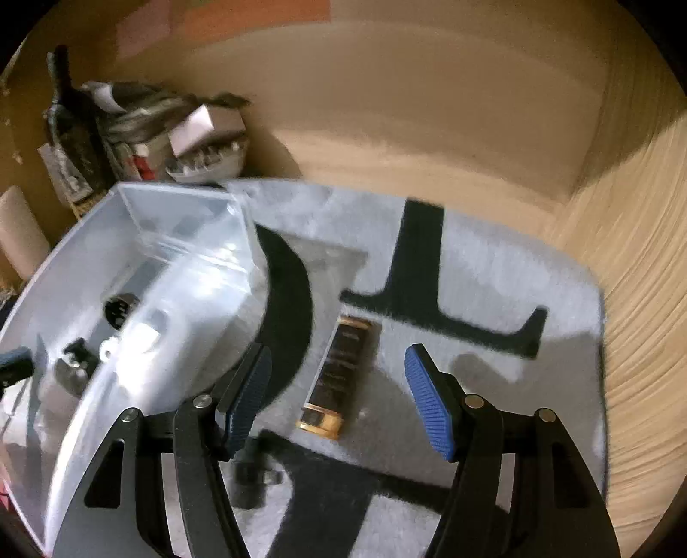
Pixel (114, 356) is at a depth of 125 mm.
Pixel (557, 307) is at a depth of 175 mm.
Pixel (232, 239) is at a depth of 173 mm.
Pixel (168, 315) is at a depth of 137 mm.
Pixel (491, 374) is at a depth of 154 mm.
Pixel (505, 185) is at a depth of 260 mm.
